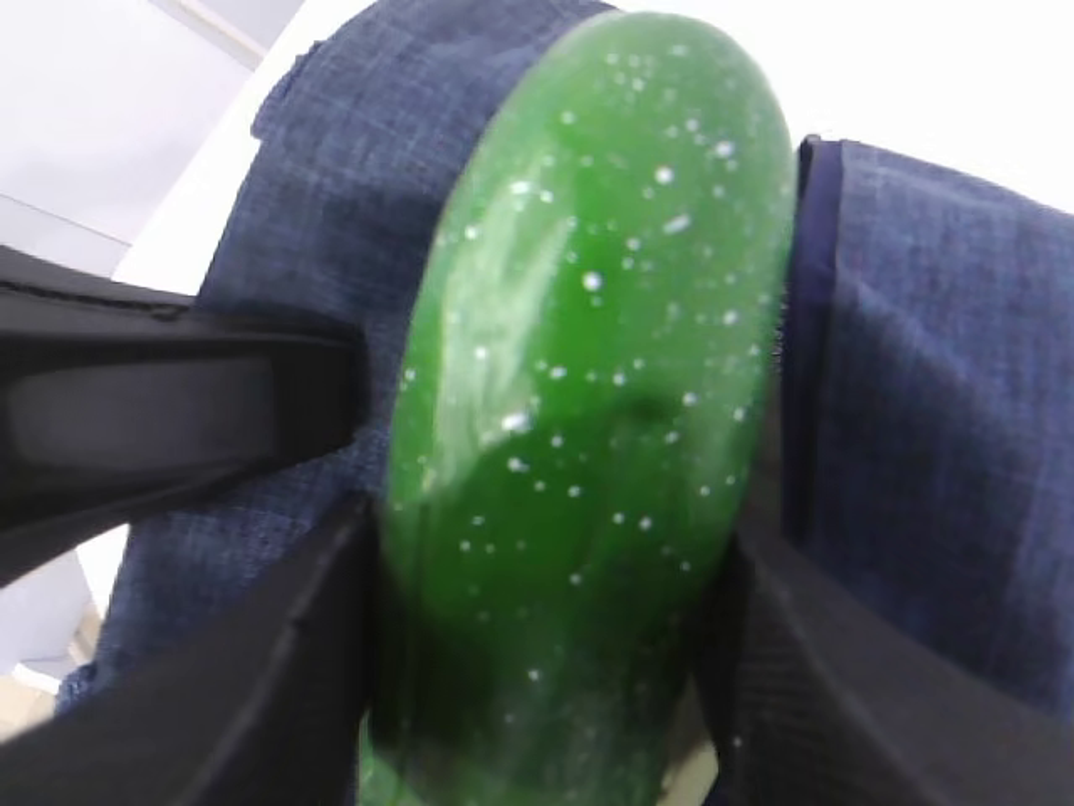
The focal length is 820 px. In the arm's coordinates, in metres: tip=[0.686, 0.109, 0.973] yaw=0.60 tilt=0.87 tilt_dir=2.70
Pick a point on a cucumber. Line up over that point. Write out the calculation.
Cucumber: at (594, 326)
Going straight down, the gripper lands at: (532, 544)
Offset right in the picture ≈ 0.029 m
Offset up in the picture ≈ 0.018 m
Picture right, in the arm's axes = (cos(yaw), sin(yaw)) = (cos(0.60), sin(0.60)) = (0.825, 0.565)
Picture up, in the arm's axes = (-sin(yaw), cos(yaw)) = (-0.565, 0.825)
Move = offset right · picture right + offset up · picture up = 0.029 · (0.825, 0.565) + 0.018 · (-0.565, 0.825) = (0.014, 0.031) m
New position = tip + move = (0.686, 0.109) + (0.014, 0.031) = (0.700, 0.140) m
Distance to move = √(0.014² + 0.031²) = 0.034 m
Lined up before the move (within 0.02 m)? 0.034 ≥ 0.02, so no
